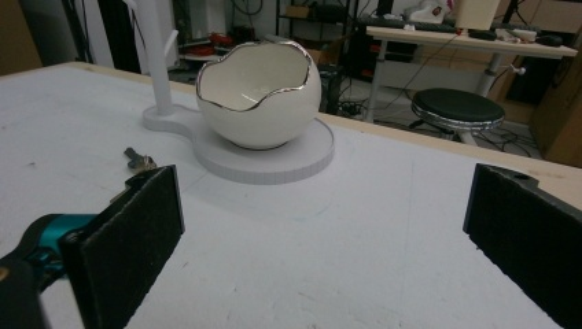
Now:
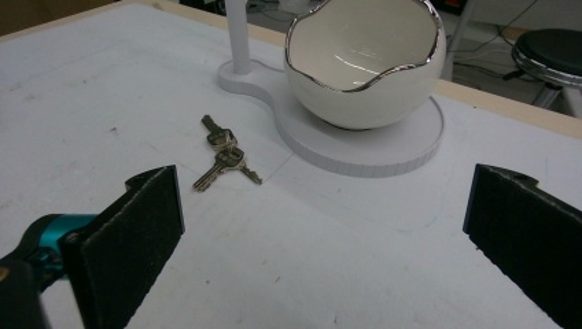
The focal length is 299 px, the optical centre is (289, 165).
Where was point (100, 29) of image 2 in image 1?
[27, 86]
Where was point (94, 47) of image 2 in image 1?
[17, 100]
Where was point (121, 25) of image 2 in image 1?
[49, 83]
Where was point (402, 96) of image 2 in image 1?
[287, 113]
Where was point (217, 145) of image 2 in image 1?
[136, 169]
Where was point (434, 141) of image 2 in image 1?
[325, 153]
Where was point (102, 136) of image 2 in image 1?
[18, 170]
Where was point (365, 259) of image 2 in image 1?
[265, 242]
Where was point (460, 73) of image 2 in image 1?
hidden
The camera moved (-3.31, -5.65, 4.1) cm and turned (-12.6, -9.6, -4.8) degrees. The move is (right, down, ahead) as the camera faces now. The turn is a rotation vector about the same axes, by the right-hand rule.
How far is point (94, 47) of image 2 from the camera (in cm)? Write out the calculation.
Same point in image 1: (17, 100)
Lens distortion: small
With the camera's turn undone = (17, 100) rotated by (12.6, 9.6, 4.8) degrees = (89, 20)
Disparity in y = 20 - 47 = -27 px
Pixels from centre = 20 - 165 = -145 px
Depth = (focal length * move down - pixels from centre * move ahead) / disparity = (299 * (-5.65) - (-145) * 4.1) / (-27) = (-1689.35 - (-594.5)) / (-27) = -1094.85 / (-27) = 40.5 cm
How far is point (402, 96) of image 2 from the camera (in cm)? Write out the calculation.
Same point in image 1: (287, 113)
Lens distortion: small
With the camera's turn undone = (287, 113) rotated by (12.6, 9.6, 4.8) degrees = (347, 42)
Disparity in x = 347 - 402 = -55 px
Pixels from centre = 347 - 289 = 58 px
Depth = (focal length * move right - pixels from centre * move ahead) / disparity = (299 * (-3.31) - 58 * 4.1) / (-55) = (-989.69 - 237.8) / (-55) = -1227.49 / (-55) = 22.3 cm
